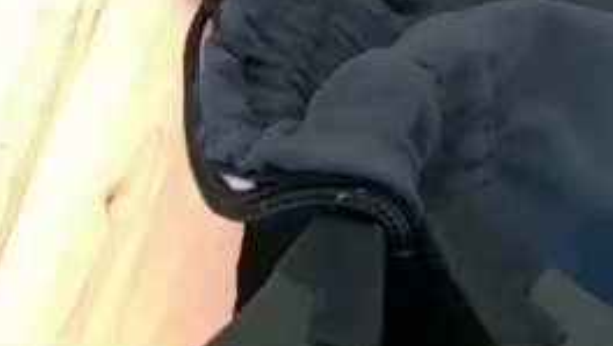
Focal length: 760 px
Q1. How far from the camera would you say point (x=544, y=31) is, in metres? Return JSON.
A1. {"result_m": 0.159}

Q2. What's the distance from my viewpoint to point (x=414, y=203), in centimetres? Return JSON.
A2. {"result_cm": 9.2}

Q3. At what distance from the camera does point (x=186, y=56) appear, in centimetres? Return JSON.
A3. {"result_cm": 27.7}

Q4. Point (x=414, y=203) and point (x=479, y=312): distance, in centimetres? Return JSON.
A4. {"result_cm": 2.5}

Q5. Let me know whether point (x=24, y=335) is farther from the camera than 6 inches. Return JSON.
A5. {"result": true}

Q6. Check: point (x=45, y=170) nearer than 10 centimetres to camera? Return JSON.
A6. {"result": false}

